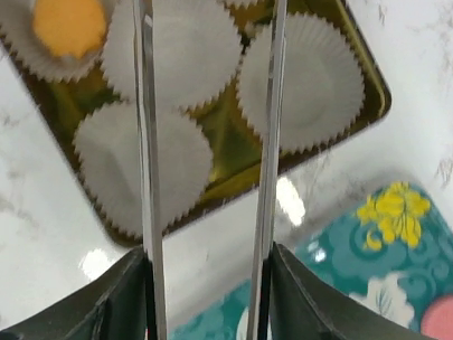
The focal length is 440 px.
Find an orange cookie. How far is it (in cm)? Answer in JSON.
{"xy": [67, 15], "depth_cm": 24.9}
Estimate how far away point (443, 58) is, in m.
0.286
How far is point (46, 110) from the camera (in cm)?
23.7
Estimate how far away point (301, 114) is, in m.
0.271
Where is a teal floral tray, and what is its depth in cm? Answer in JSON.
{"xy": [390, 254], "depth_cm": 29.1}
